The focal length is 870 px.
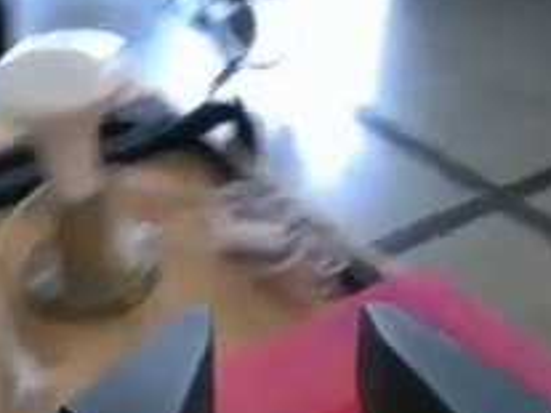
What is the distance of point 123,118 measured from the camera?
0.80 m

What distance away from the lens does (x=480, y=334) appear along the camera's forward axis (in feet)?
1.59

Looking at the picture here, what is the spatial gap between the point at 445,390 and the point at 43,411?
0.47 meters

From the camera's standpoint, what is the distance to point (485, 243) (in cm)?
206.9

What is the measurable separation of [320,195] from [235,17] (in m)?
0.69

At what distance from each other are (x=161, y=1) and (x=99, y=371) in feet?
10.14

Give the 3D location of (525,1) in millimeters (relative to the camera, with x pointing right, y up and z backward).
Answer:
(930, 767, -3291)

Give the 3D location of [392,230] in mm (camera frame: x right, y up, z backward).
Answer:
(281, -58, -2132)

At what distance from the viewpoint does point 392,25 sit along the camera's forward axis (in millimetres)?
3193

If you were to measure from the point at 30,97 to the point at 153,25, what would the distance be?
9.307 ft

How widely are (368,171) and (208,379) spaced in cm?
229.1

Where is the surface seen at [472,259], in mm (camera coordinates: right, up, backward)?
(449, -122, -2024)

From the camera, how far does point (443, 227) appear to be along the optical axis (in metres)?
2.13

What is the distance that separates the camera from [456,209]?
2.19m

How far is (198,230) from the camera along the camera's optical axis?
2.193ft

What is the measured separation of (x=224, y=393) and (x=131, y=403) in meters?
0.39

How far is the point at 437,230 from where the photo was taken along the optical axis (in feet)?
6.96

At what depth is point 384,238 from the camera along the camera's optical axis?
2.11 metres
